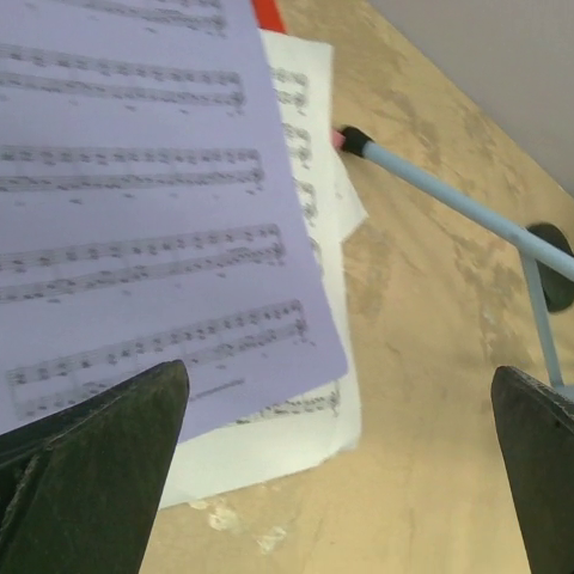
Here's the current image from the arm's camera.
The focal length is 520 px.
(1) Tell me how much farther the gripper must advance to line up with the page at <80, 122>. Round it. Don't use digits.
Solution: Sixteen centimetres
(2) The page at <80, 122>, relative to the gripper: left side or right side?
Solution: Left
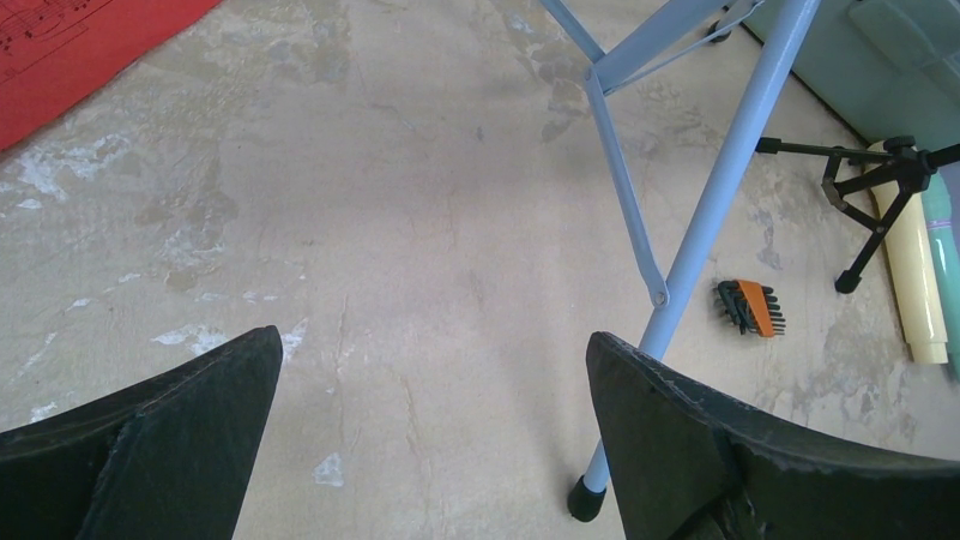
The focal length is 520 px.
(3) Tell me how much farther the gripper must advance to line up with the red page at <50, 24>. Round it. Don't use digits.
Solution: Eighteen centimetres
(4) The red page at <50, 24>, relative to the gripper: left side or right side?
Solution: Left
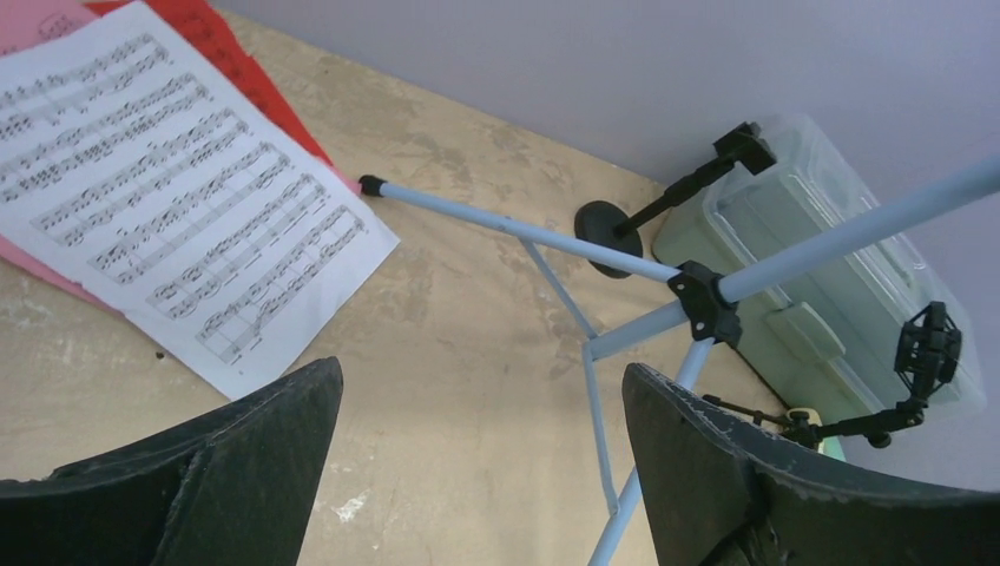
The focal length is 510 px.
(5) Tell me how much farther the gripper must advance to line up with the white page at <168, 201>. Round it. Don't use digits.
Solution: Twenty-three centimetres
(6) The white page at <168, 201>, relative to the gripper: left side or right side?
Solution: Left
